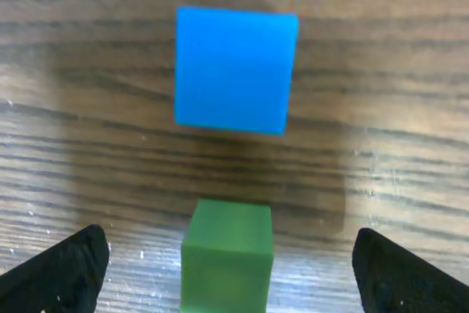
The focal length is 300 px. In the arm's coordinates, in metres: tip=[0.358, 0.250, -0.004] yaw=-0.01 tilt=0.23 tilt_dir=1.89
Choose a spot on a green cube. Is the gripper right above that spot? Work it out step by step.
Green cube: pixel (228, 251)
Going straight down, the gripper lands at: (228, 242)
Offset right in the image: about 0.001 m
Offset up in the image: about 0.007 m (measured in the arm's xy plane; from this camera angle, the point appears below the landing spot)
Image right, in the arm's axes = (cos(yaw), sin(yaw)) = (cos(-0.01), sin(-0.01)) = (1.000, -0.010)
Image up, in the arm's axes = (-sin(yaw), cos(yaw)) = (0.010, 1.000)
Move = offset right * image right + offset up * image up = 0.001 * (1.000, -0.010) + 0.007 * (0.010, 1.000) = (0.001, 0.007) m
New position = tip + move = (0.358, 0.250) + (0.001, 0.007) = (0.359, 0.257) m
Distance to move = sqrt(0.001^2 + 0.007^2) = 0.007 m
Lined up (within 0.02 m)? 0.007 < 0.02, so yes
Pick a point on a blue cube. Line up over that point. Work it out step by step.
Blue cube: pixel (234, 68)
Going straight down, the gripper lands at: (228, 242)
Offset right in the image: about 0.001 m
Offset up in the image: about 0.056 m
Image right, in the arm's axes = (cos(yaw), sin(yaw)) = (cos(-0.01), sin(-0.01)) = (1.000, -0.010)
Image up, in the arm's axes = (-sin(yaw), cos(yaw)) = (0.010, 1.000)
Move = offset right * image right + offset up * image up = 0.001 * (1.000, -0.010) + 0.056 * (0.010, 1.000) = (0.002, 0.056) m
New position = tip + move = (0.358, 0.250) + (0.002, 0.056) = (0.360, 0.306) m
Distance to move = sqrt(0.002^2 + 0.056^2) = 0.056 m
Lined up before moving (within 0.02 m)? 0.056 >= 0.02, so no
